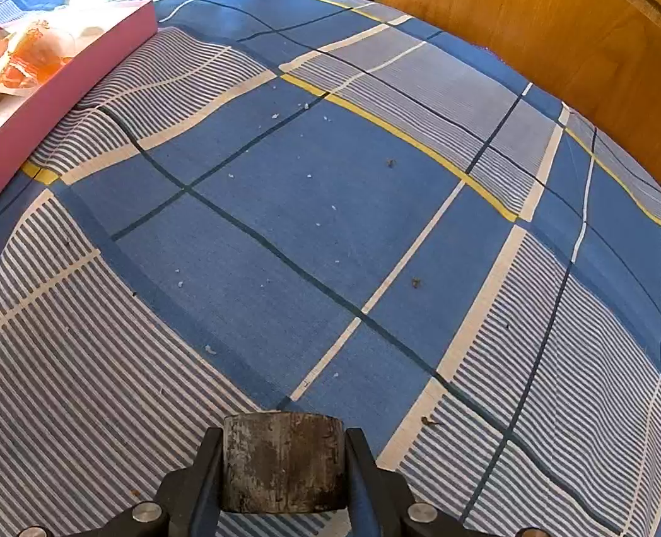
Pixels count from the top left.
Prompt: Estimate the camera's range to the surface at (103, 100). Round it.
Response: 7 in.

Prompt: Estimate the camera's range to the surface at (195, 328). Round it.
Response: 5 in.

Prompt: Estimate the camera's range to the surface at (483, 168). Round it.
Response: 8 in.

Prompt: Estimate the camera's range to the surface at (426, 76). Round it.
Response: 10 in.

Prompt: Estimate the camera's range to the surface at (542, 296). Round it.
Response: 7 in.

Prompt: Estimate the camera's range to the surface at (526, 455). Round it.
Response: 5 in.

Prompt: Tell me the distance from the camera to the surface at (510, 71). Round it.
Response: 12 in.

Prompt: How far are the surface at (103, 100) and the surface at (426, 76) from each other? Round it.
Response: 9 in.

